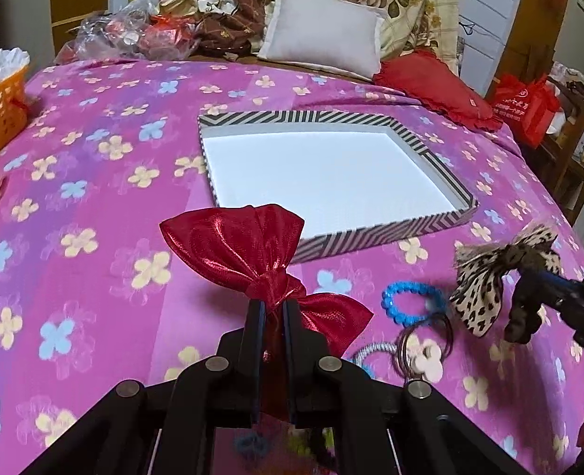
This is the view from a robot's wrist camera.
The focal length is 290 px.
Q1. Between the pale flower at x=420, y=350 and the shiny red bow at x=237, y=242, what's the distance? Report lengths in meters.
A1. 0.190

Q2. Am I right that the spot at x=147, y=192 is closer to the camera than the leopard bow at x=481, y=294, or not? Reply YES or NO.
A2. NO.

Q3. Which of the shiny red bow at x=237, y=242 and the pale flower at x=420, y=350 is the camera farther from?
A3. pale flower

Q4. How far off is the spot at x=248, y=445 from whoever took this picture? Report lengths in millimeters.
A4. 152

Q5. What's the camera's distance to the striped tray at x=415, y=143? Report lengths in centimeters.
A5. 41.4

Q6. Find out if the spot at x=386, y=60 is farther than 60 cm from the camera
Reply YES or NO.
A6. YES.

